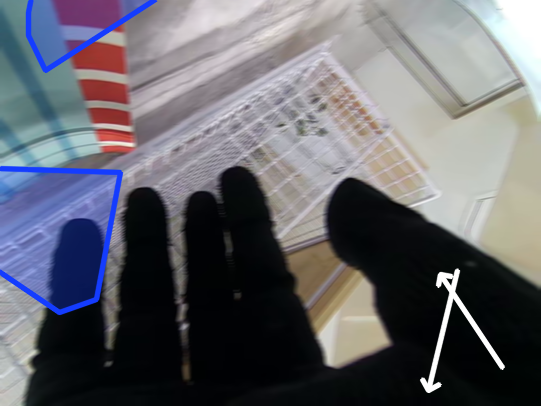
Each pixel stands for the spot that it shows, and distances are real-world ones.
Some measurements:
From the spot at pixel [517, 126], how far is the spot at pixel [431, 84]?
They're about 21 centimetres apart.
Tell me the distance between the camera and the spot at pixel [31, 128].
The spot at pixel [31, 128] sits about 12 centimetres away.
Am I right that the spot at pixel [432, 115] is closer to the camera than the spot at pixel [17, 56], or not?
Nope.
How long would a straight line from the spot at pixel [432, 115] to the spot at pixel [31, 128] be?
I'd say 82 centimetres.
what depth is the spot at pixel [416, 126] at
Close to 76 centimetres.
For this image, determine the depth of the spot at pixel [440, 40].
77 centimetres or so.
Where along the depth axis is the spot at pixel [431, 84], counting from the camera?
I'd say 77 centimetres.
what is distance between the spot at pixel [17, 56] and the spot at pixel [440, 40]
Roughly 89 centimetres.
